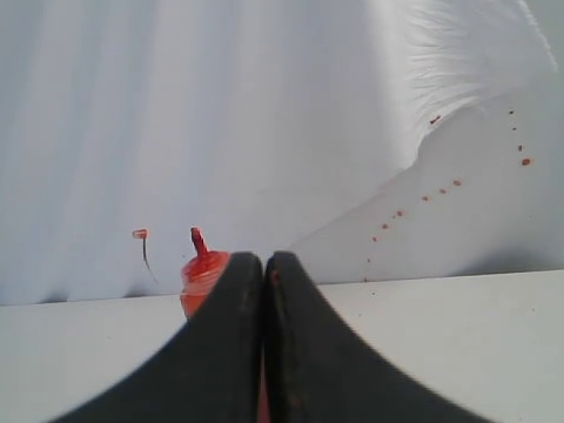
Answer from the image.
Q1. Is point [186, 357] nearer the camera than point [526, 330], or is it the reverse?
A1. point [186, 357]

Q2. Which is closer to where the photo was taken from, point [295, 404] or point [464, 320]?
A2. point [295, 404]

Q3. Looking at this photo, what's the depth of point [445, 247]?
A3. ~778 millimeters

